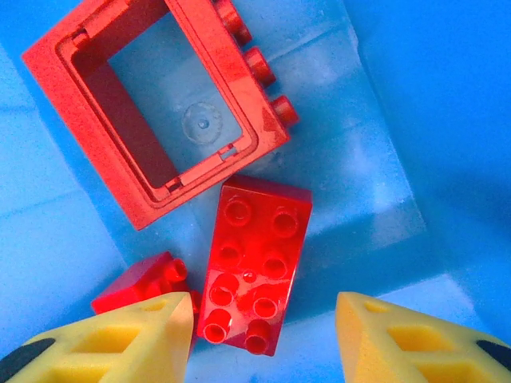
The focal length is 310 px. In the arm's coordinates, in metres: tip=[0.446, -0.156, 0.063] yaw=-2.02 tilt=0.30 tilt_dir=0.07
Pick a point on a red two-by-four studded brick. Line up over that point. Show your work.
Red two-by-four studded brick: at (254, 263)
Where the gripper would land: (271, 283)
Gap right in the image: about -0.007 m
Gap up in the image: about 0.007 m
Image right, in the arm's axes = (cos(yaw), sin(yaw)) = (cos(-2.02), sin(-2.02)) = (-0.434, -0.901)
Image up, in the arm's axes = (-sin(yaw), cos(yaw)) = (0.901, -0.434)
Move = gap right * image right + gap up * image up = -0.007 * (-0.434, -0.901) + 0.007 * (0.901, -0.434) = (0.009, 0.003) m
Target = tip + move = (0.446, -0.156) + (0.009, 0.003) = (0.455, -0.153) m
Length of the move = sqrt(0.009^2 + 0.003^2) = 0.009 m
Lined up before the move (within 0.02 m)? 0.009 < 0.02, so yes
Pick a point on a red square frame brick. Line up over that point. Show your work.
Red square frame brick: at (164, 103)
Where the gripper would land: (271, 283)
Gap right in the image: about -0.044 m
Gap up in the image: about 0.063 m
Image right, in the arm's axes = (cos(yaw), sin(yaw)) = (cos(-2.02), sin(-2.02)) = (-0.434, -0.901)
Image up, in the arm's axes = (-sin(yaw), cos(yaw)) = (0.901, -0.434)
Move = gap right * image right + gap up * image up = -0.044 * (-0.434, -0.901) + 0.063 * (0.901, -0.434) = (0.076, 0.012) m
Target = tip + move = (0.446, -0.156) + (0.076, 0.012) = (0.522, -0.144) m
Length of the move = sqrt(0.076^2 + 0.012^2) = 0.077 m
Lined up before the move (within 0.02 m)? 0.077 >= 0.02, so no
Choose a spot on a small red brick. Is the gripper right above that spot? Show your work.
Small red brick: at (147, 281)
Where the gripper would land: (271, 283)
Gap right in the image: about -0.046 m
Gap up in the image: about -0.002 m
Image right, in the arm's axes = (cos(yaw), sin(yaw)) = (cos(-2.02), sin(-2.02)) = (-0.434, -0.901)
Image up, in the arm's axes = (-sin(yaw), cos(yaw)) = (0.901, -0.434)
Move = gap right * image right + gap up * image up = -0.046 * (-0.434, -0.901) + (-0.002) * (0.901, -0.434) = (0.018, 0.042) m
Target = tip + move = (0.446, -0.156) + (0.018, 0.042) = (0.464, -0.114) m
Length of the move = sqrt(0.018^2 + 0.042^2) = 0.046 m
Lined up (within 0.02 m)? 0.046 >= 0.02, so no
